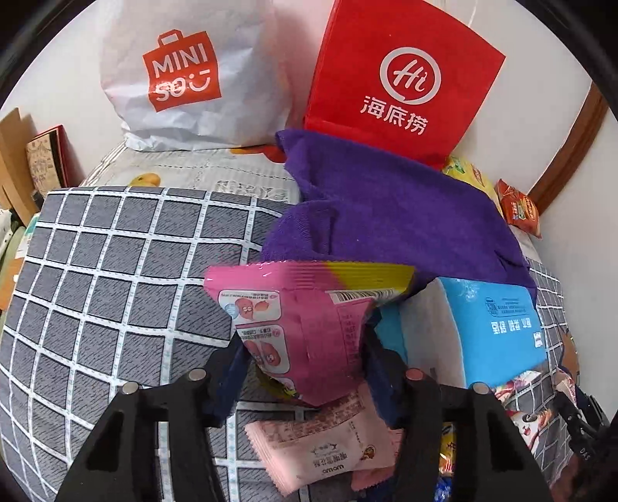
distance from point (108,241) to the pink snack bag at (304,328) is roughly 7.3 in
Measured point to point, point (204,91) and point (467,207) are 15.9 in apart.
The distance between the lens and point (204,91) is 7.4 in.
The z-distance from the camera to the pink snack bag at (304,328) is 3.8 in.
Of point (160,393) and point (194,205), the more distant from the viewpoint is point (194,205).
Relative to the camera, point (462,199) sits at a depth of 12.4 in.
In this image, the depth of point (347,361) is roughly 3.9 in.
The depth of point (467,207) exceeds that of point (108,241) by 6.3 in.
